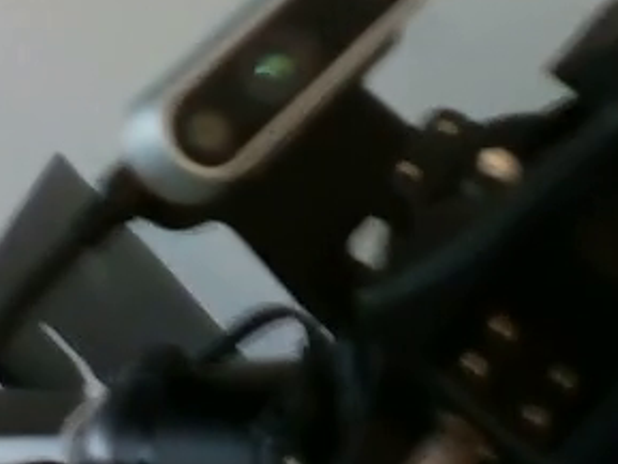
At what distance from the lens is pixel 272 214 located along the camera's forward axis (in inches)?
9.80

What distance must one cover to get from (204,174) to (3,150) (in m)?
0.738

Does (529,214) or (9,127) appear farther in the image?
(9,127)

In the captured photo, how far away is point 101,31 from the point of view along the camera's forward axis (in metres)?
0.900

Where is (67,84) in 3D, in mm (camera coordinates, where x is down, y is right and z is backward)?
(-104, -169, -919)

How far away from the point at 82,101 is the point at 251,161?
708mm

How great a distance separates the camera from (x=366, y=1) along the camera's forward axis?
9.95 inches

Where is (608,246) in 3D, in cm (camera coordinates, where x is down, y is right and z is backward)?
(0.2, 4.1, -17.6)

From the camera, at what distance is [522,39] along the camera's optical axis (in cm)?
90.2

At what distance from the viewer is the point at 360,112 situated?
0.814ft

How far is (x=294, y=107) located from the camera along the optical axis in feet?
0.794

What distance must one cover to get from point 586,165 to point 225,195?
0.294 feet

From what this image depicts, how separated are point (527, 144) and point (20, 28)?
75.5cm

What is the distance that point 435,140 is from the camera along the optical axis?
0.732 feet

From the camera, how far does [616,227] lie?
175 mm

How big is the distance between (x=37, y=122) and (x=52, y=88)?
0.029 m

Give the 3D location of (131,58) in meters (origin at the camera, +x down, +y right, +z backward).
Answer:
(-0.121, -0.123, -0.907)

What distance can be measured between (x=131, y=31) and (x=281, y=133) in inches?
26.81

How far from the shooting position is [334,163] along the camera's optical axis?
0.250 m

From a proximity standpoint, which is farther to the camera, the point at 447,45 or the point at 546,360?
the point at 447,45
